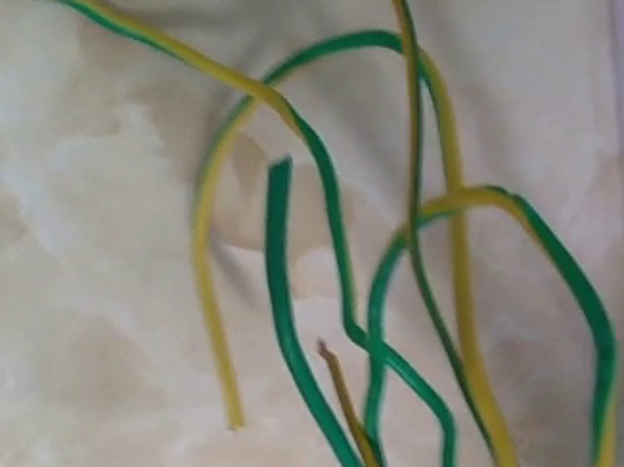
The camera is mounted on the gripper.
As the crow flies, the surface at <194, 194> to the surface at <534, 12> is 8.7 cm.
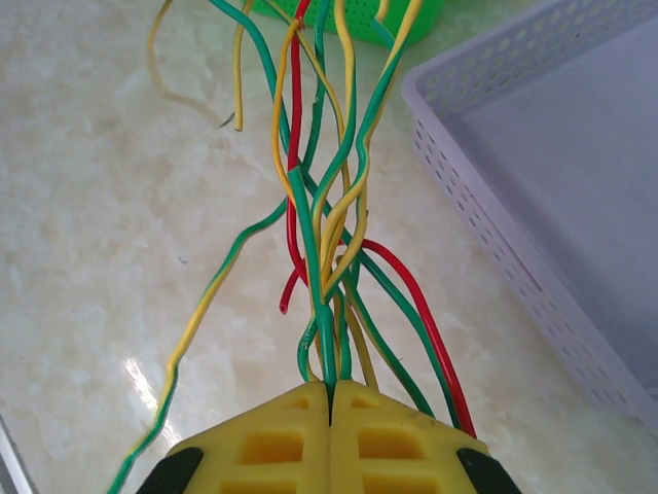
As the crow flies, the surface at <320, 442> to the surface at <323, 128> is 32.0 cm.
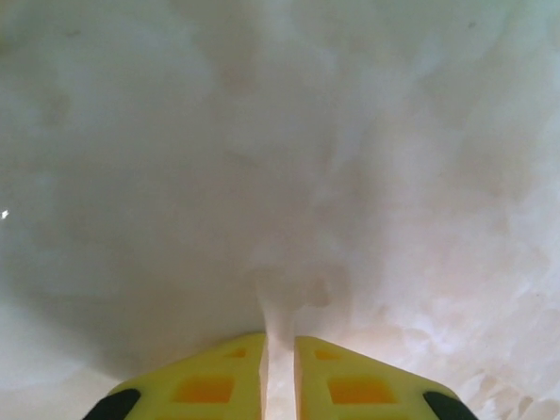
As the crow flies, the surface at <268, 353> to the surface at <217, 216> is 4.0 cm.
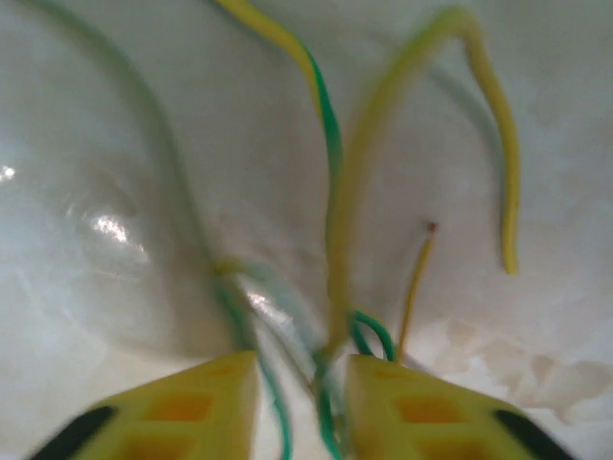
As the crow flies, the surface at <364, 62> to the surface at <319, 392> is 8.6 cm.
